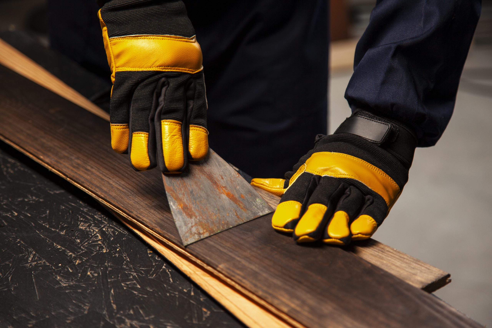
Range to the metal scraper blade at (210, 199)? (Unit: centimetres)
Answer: About 54.7 centimetres.
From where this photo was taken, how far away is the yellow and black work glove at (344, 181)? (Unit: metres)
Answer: About 0.538 metres.
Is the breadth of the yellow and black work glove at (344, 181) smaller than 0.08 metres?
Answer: Nope.
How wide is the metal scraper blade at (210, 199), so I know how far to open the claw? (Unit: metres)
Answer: About 0.090 metres.
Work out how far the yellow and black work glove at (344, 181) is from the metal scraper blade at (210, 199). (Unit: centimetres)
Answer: About 14.1 centimetres.
